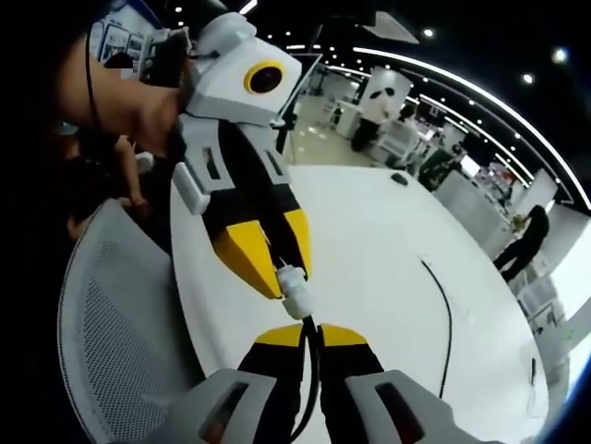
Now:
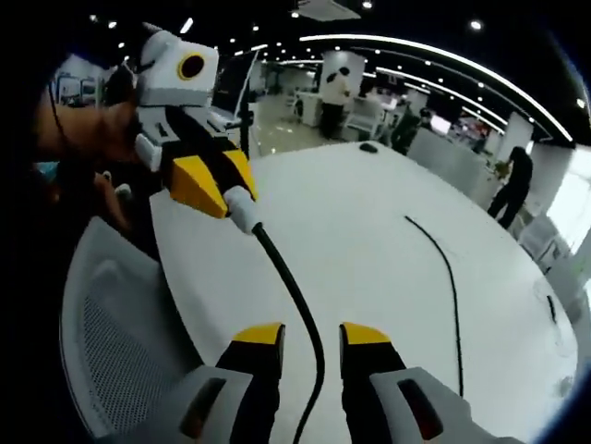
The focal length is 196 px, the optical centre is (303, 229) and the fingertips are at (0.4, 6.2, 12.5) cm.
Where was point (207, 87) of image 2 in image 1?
[276, 106]
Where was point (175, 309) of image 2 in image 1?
[180, 308]
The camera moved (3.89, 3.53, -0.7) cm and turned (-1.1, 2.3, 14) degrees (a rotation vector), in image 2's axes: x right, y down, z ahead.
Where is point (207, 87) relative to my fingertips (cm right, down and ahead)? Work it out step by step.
In image 1: (276, 106)
Lens distortion: too large to triangulate
Depth by eye ≈ 13.4 cm
Right of the camera ≈ -9.3 cm
Down from the camera ≈ -13.7 cm
From the fingertips = (right, down, depth) − fingertips = (-9.3, -13.7, 13.4) − (0.4, 6.2, 12.5) = (-9.7, -19.9, 0.9) cm
Would closing now pinch that exact spot? no
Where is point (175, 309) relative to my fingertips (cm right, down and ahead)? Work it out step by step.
In image 1: (180, 308)
Lens distortion: too large to triangulate
Depth by eye ≈ 25.1 cm
Right of the camera ≈ -21.0 cm
Down from the camera ≈ 13.0 cm
From the fingertips = (right, down, depth) − fingertips = (-21.0, 13.0, 25.1) − (0.4, 6.2, 12.5) = (-21.4, 6.8, 12.6) cm
Would closing now pinch that exact spot? no
